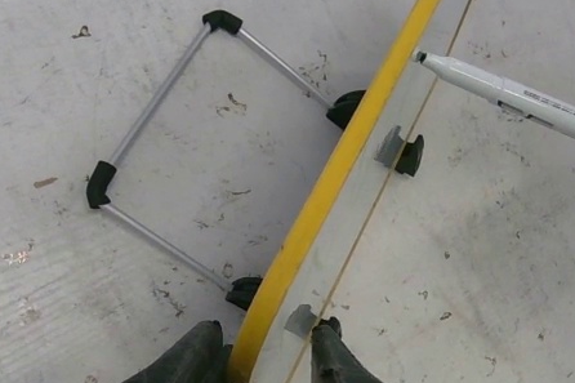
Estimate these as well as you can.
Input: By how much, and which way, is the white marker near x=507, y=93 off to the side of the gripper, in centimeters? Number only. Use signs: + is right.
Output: +8.2
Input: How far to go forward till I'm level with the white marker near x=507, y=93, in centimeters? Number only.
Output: 9.1
